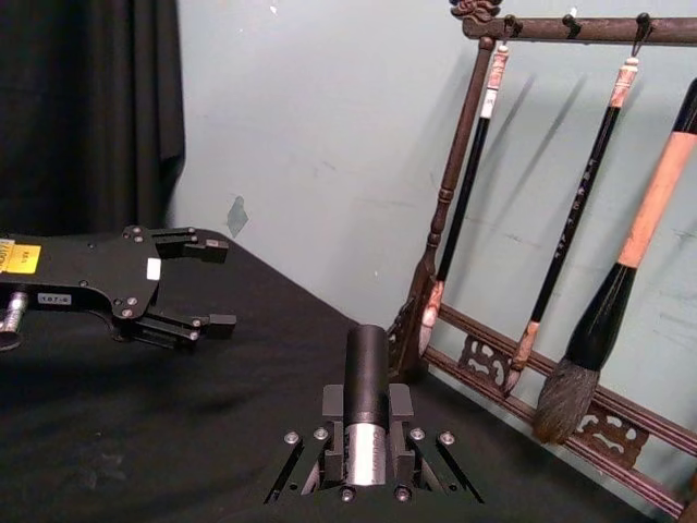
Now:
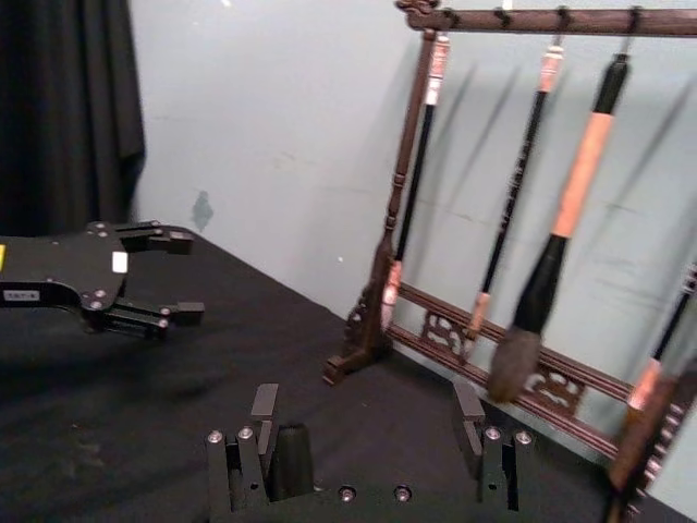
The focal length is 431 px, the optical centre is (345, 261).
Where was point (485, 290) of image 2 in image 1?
[535, 318]
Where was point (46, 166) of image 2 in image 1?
[89, 165]
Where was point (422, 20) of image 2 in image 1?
[479, 28]
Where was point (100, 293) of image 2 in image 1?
[132, 301]
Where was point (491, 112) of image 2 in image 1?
[549, 128]
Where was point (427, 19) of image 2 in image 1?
[485, 27]
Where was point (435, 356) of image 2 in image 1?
[474, 385]
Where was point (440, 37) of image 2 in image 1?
[500, 46]
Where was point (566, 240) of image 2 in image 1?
[633, 270]
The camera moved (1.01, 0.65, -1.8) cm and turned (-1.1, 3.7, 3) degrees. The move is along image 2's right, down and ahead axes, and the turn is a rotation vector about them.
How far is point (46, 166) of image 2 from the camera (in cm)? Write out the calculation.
Match in image 1: (89, 165)
Lens distortion: small
Without the rotation = (89, 165) rotated by (1.1, -3.7, -3) degrees = (43, 167)
Shift in x = 43 - 46 = -3 px, too small to triangulate
Depth by eye ≈ 83.0 cm
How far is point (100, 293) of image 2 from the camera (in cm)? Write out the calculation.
Match in image 1: (132, 301)
Lens distortion: small
Without the rotation = (132, 301) rotated by (1.1, -3.7, -3) degrees = (99, 306)
Shift in y = 306 - 293 = 13 px
Pixels from centre = 306 - 261 = 45 px
Depth = (focal length · move down - pixels from centre · move ahead) / shift = (431 · 0.65 - 45 · (-1.8)) / 13 = (280.15 - (-81)) / 13 = 361.15 / 13 = 27.8 cm
